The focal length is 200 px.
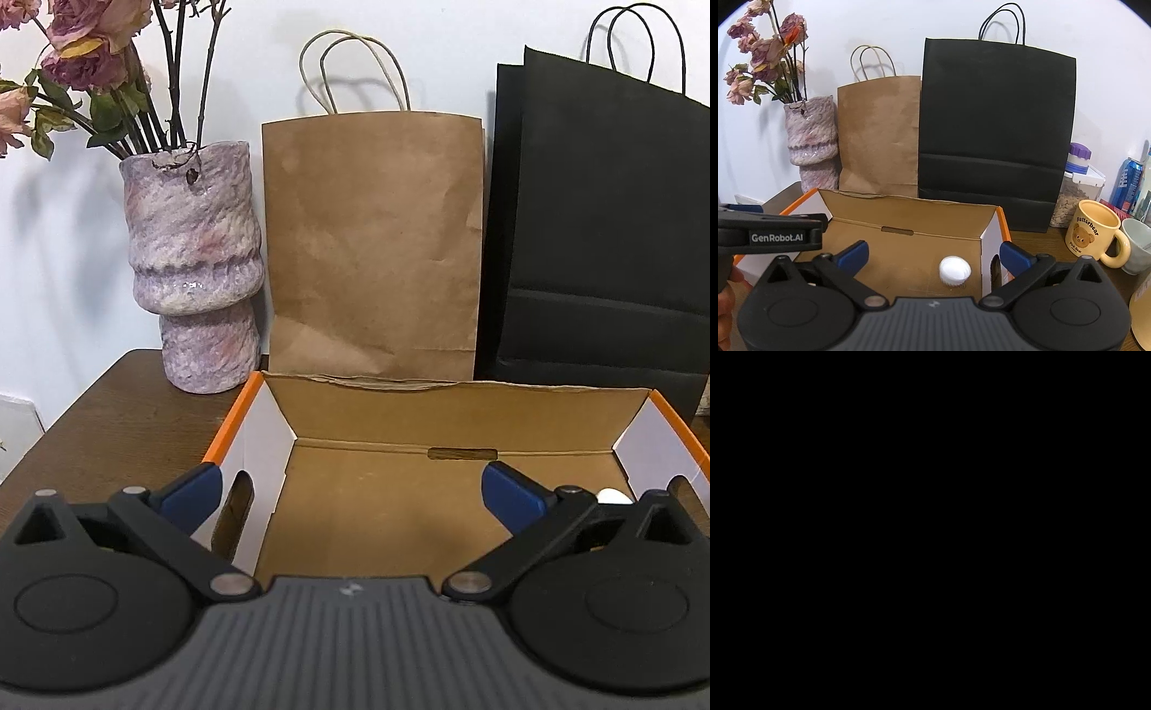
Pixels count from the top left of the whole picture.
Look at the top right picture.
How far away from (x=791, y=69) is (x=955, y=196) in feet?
1.54

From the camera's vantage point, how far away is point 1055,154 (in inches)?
11.22

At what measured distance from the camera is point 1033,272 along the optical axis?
0.07 metres

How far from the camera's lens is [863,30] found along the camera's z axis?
332 millimetres

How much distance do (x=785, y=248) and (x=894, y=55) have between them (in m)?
0.43

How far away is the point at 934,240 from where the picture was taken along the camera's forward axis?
329mm

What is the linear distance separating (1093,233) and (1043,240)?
10.2 cm

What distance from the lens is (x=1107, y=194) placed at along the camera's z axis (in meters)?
0.40

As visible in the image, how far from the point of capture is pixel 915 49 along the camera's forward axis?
0.35 metres

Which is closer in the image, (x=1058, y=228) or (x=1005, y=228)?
(x=1005, y=228)

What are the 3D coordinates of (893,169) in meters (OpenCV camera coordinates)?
(-0.084, -0.052, 0.395)

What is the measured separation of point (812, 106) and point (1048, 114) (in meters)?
0.45

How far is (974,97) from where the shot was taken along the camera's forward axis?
0.919 ft

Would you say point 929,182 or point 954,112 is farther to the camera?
point 929,182

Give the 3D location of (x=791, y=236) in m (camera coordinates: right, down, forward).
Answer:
(-0.100, 0.028, 0.112)

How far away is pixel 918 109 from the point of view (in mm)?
358
